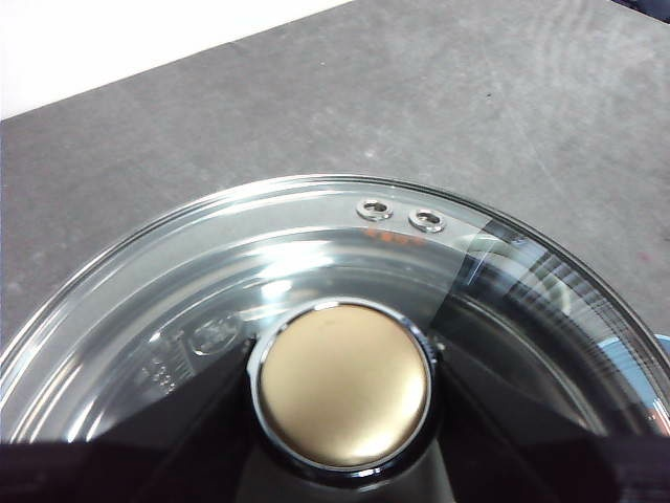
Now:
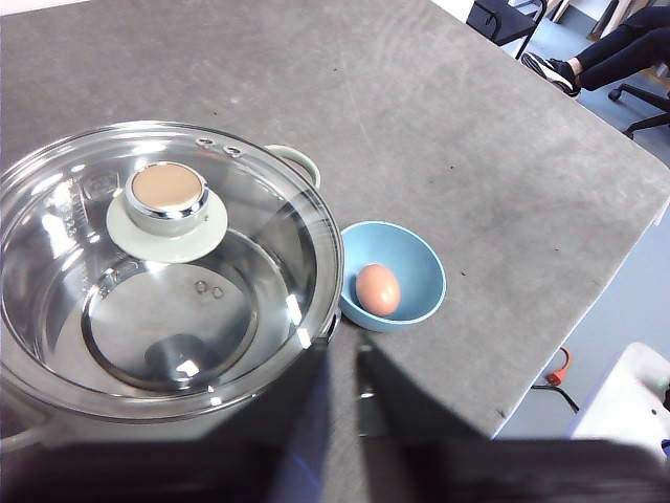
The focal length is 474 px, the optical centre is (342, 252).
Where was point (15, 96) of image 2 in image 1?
[111, 182]
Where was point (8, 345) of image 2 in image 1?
out of view
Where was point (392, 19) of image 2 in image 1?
[545, 22]
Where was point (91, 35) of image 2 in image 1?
[195, 95]
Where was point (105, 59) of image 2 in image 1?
[212, 122]
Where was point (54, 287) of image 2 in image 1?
out of view
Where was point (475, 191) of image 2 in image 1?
out of view
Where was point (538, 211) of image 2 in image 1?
out of view
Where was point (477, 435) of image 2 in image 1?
on the gripper
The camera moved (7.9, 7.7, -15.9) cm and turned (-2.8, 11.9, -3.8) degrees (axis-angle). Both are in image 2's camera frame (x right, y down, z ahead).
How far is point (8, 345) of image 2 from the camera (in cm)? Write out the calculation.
In image 1: out of view, so can't triangulate
Depth by eye ≈ 26.8 cm
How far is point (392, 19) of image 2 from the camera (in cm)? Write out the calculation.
In image 1: (545, 22)
Lens distortion: small
Corrected for the turn = (545, 22) rotated by (2.8, -11.9, 3.8) degrees = (454, 20)
Disparity in x = 454 − 392 = 62 px
Pixels from centre = 454 − 342 = 112 px
Depth = (focal length × move right − pixels from centre × move ahead) / disparity = (474 × 7.9 − 112 × (-15.9)) / 62 = (3744.6 − (-1780.8)) / 62 = 5525.4 / 62 = 89.1 cm
